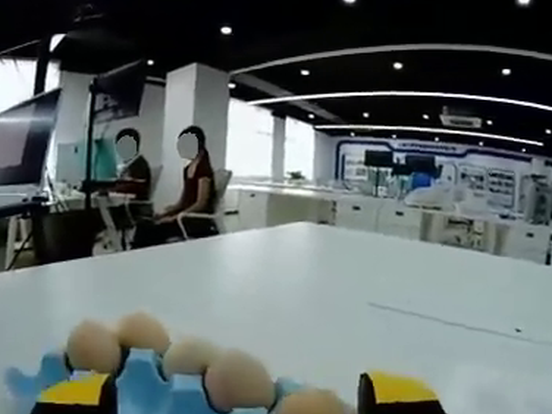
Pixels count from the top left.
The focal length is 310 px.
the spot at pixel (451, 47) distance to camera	10 ft
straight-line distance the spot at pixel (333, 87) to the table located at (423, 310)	20 ft
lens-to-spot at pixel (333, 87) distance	19 ft
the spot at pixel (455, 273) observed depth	2 ft
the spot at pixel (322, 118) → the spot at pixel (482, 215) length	15 ft
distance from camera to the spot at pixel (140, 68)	5 ft
